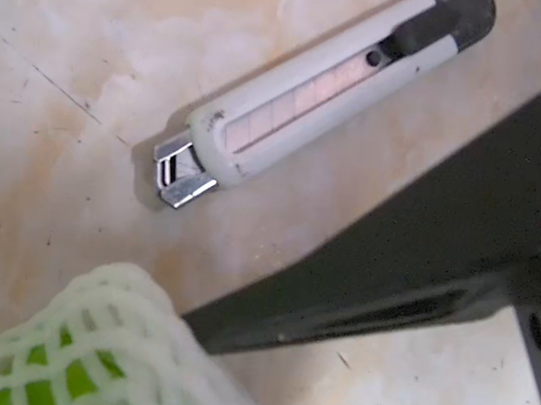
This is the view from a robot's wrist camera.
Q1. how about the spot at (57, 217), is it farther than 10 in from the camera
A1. No

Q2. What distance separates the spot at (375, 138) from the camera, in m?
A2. 0.224 m

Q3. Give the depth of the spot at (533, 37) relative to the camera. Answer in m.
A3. 0.276 m

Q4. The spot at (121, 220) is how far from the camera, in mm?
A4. 170 mm

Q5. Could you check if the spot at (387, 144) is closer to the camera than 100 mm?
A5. No

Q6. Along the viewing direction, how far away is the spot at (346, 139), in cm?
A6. 21.7 cm

